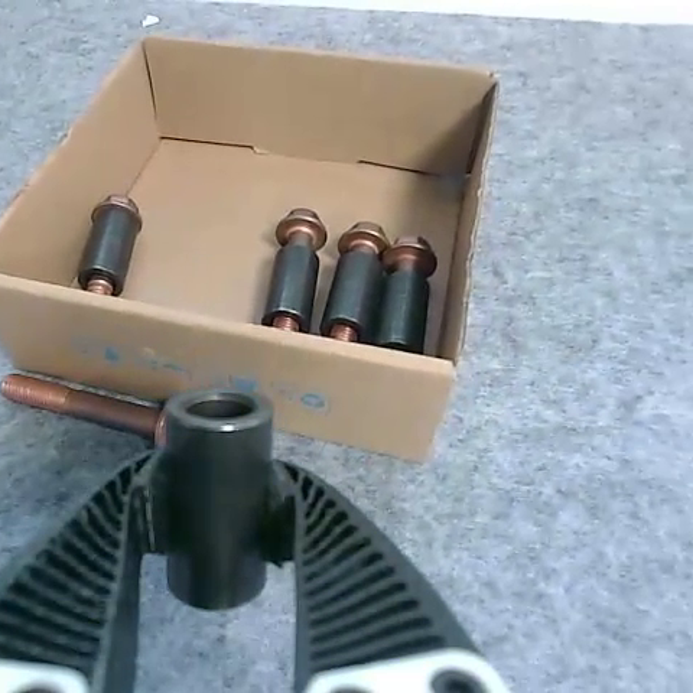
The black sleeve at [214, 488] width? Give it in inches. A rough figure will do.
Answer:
Approximately 1 in
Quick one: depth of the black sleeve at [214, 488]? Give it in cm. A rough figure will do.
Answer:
Approximately 10 cm
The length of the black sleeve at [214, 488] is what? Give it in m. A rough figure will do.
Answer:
Approximately 0.04 m
